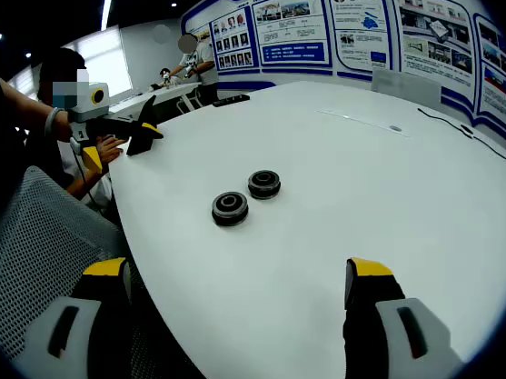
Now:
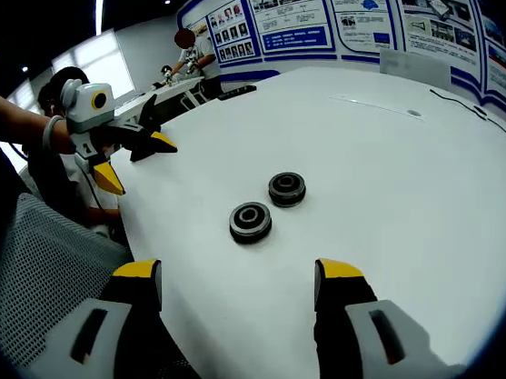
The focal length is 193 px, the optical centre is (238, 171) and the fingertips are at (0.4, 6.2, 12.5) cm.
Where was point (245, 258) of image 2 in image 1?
[223, 237]
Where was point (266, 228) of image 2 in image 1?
[243, 213]
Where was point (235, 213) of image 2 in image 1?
[218, 199]
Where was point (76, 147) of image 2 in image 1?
[73, 133]
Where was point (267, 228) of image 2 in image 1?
[243, 213]
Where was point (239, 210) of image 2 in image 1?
[221, 197]
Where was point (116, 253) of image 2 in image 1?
[109, 229]
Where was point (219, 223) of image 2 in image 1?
[203, 208]
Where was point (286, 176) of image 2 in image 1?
[264, 173]
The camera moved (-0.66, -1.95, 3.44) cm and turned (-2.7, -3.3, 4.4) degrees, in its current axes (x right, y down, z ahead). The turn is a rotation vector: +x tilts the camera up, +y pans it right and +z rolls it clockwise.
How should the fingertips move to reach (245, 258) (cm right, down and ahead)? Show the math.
Same point in image 1: (223, 237)
Lens distortion: too large to triangulate
Depth by eye ~ 16.9 cm
Right of the camera ~ 0.7 cm
Down from the camera ~ 8.2 cm
From the fingertips = (right, down, depth) - fingertips = (0.7, 8.2, 16.9) - (0.4, 6.2, 12.5) = (0.3, 2.0, 4.4) cm
Between the fingers? no
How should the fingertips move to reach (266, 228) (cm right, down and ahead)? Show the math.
Same point in image 1: (243, 213)
Lens distortion: too large to triangulate
Depth by eye ~ 17.8 cm
Right of the camera ~ 2.7 cm
Down from the camera ~ 5.5 cm
From the fingertips = (right, down, depth) - fingertips = (2.7, 5.5, 17.8) - (0.4, 6.2, 12.5) = (2.3, -0.7, 5.3) cm
Between the fingers? no
